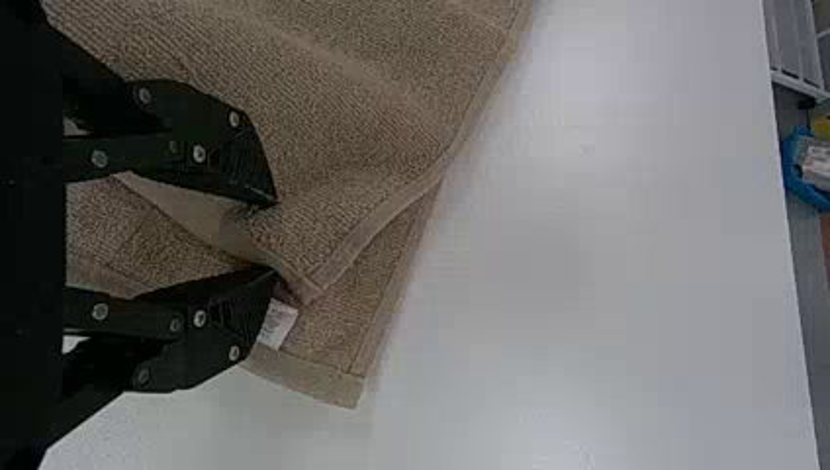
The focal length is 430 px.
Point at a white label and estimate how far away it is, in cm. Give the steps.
Position in the image: (276, 324)
Edge pixels: (270, 347), (285, 303)
Size in the image = sqrt((285 - 270)^2 + (347 - 303)^2) = 46 px
Physical size ≈ 2.1 cm
Depth = focal length * physical size / size in the image = 430 * 2.1 / 46 = 19.6 cm
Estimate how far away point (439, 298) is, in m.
0.232
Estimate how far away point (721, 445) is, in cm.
26.9
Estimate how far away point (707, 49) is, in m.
0.350
